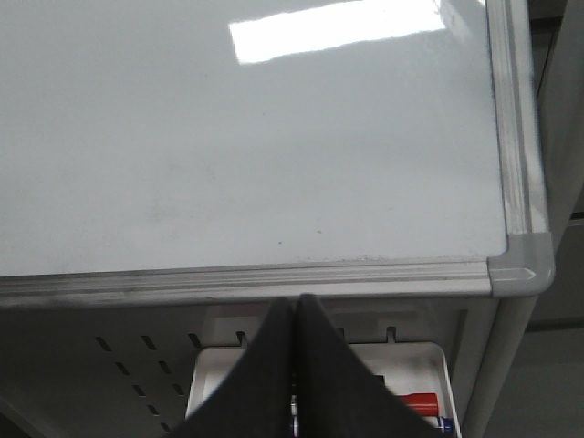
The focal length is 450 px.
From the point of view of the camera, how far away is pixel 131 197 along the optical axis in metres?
0.254

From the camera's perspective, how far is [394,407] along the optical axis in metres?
0.067

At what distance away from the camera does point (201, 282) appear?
0.797 feet

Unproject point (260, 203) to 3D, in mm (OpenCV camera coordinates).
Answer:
(-19, -3, 246)

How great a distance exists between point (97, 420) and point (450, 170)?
45.4 centimetres

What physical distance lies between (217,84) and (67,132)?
0.091 meters

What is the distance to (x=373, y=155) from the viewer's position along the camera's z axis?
0.243 metres

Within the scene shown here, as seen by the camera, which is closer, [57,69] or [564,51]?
[564,51]

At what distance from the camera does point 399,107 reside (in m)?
0.243

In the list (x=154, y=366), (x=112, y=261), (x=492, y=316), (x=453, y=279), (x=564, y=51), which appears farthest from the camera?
(x=154, y=366)

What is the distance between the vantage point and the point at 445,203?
235 millimetres

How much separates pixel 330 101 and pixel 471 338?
0.671 feet

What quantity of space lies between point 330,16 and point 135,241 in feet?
0.545

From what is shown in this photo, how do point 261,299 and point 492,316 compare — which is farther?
point 492,316

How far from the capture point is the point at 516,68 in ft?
0.766

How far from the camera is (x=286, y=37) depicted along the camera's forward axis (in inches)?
9.93

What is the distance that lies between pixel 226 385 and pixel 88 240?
8.20 inches

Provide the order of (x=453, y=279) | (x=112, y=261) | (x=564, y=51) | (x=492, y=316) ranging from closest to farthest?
(x=564, y=51), (x=453, y=279), (x=112, y=261), (x=492, y=316)

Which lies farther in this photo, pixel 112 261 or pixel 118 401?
pixel 118 401

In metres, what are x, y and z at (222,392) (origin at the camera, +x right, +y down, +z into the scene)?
(-0.012, 0.029, 0.072)

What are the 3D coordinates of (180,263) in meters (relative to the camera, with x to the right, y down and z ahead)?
(-0.064, 0.030, 0.247)

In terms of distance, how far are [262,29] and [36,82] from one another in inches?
5.31

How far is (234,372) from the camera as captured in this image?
3.08 inches
